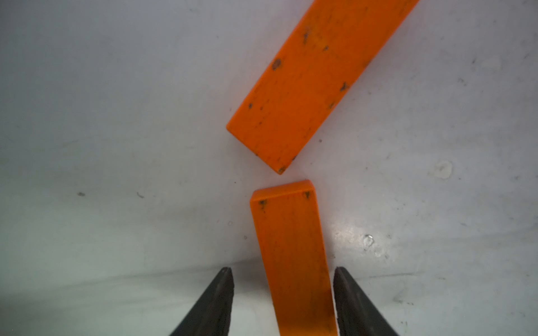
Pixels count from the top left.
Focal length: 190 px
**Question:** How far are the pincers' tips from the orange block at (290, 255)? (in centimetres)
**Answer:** approximately 2.0 cm

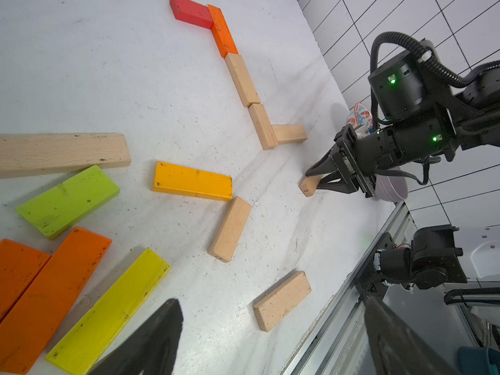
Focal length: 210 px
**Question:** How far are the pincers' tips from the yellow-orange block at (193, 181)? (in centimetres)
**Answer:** approximately 18.3 cm

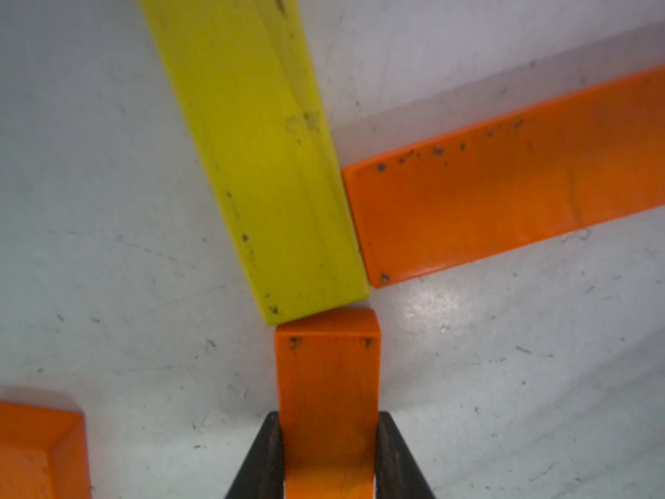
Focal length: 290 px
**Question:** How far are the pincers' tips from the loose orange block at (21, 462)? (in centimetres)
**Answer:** approximately 9.2 cm

